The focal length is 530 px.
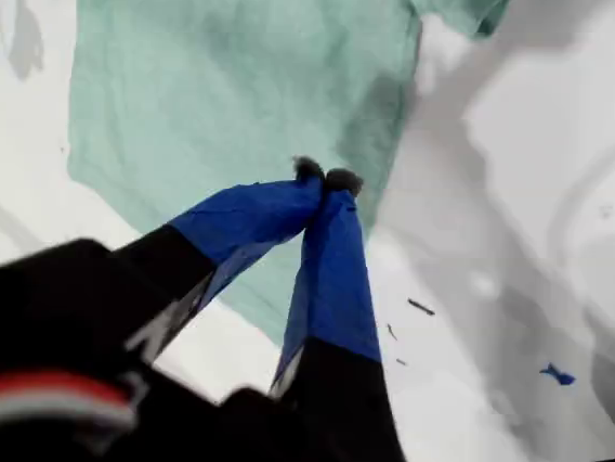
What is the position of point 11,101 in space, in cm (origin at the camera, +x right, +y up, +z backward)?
(-23.1, 10.1, -42.0)

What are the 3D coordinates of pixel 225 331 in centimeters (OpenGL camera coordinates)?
(-5.8, -7.1, -37.8)

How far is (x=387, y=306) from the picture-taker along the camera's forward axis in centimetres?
29.6

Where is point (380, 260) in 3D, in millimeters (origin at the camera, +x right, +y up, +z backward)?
(40, -16, -290)

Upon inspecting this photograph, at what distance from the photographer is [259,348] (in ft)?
1.198

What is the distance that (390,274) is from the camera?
0.290 metres

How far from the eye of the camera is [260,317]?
0.355 m

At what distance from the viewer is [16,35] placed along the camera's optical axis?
1.302 feet

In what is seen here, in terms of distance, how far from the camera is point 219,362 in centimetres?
38.9

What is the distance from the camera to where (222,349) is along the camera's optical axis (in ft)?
1.259

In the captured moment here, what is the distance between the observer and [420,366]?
11.58 inches

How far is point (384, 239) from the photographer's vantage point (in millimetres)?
284
